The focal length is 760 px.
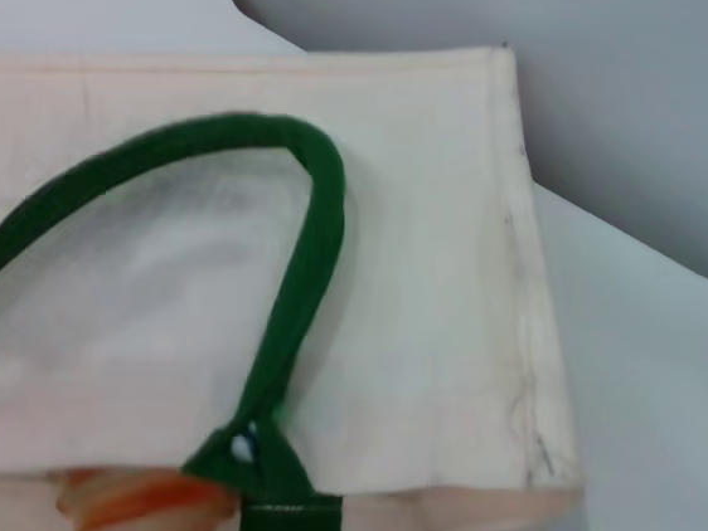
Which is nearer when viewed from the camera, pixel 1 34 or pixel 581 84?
pixel 581 84

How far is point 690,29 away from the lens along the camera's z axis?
0.315m

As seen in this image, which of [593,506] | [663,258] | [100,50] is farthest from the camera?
[100,50]

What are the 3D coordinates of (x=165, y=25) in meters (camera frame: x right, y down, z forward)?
(-0.114, -0.146, 0.465)

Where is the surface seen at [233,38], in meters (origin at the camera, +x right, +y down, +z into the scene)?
(-0.072, -0.136, 0.456)

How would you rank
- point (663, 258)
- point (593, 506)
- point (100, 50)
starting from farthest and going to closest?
point (100, 50) > point (663, 258) > point (593, 506)

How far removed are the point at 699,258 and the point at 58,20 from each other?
0.392m

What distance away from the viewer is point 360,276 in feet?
0.998

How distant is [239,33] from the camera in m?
0.458

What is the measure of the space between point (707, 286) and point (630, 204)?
6.9 centimetres

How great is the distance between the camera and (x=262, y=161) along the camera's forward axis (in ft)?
1.126

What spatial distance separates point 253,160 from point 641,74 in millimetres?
179

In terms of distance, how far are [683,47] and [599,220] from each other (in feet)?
0.270

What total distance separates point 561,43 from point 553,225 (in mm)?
89

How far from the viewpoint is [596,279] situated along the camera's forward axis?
336 mm

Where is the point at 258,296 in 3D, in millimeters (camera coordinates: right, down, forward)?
(-38, 12, 305)

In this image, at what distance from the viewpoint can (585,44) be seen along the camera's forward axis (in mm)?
356

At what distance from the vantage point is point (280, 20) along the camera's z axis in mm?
499

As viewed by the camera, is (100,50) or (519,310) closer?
(519,310)

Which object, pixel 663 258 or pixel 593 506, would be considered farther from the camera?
pixel 663 258

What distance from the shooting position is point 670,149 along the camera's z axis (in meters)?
0.355

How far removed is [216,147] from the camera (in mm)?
338

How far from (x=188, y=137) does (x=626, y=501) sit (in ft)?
0.747
